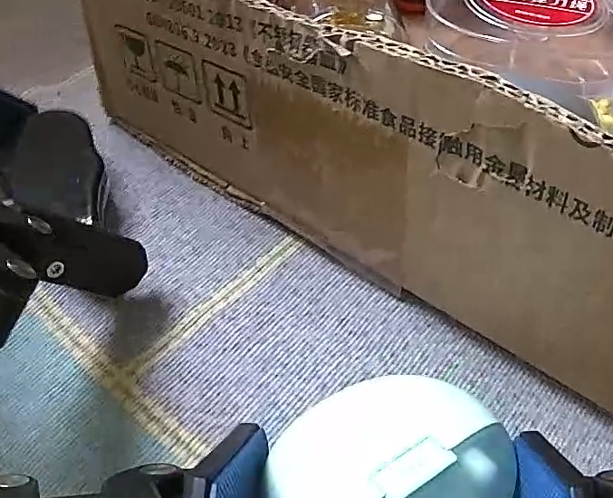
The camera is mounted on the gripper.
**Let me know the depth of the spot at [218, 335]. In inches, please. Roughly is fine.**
8 in

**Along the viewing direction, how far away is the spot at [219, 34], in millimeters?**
184 mm

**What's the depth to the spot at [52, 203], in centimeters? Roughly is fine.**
20 cm

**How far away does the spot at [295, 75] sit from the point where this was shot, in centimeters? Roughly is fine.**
17 cm

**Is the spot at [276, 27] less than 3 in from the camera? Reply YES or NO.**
NO

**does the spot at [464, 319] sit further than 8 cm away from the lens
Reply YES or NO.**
YES

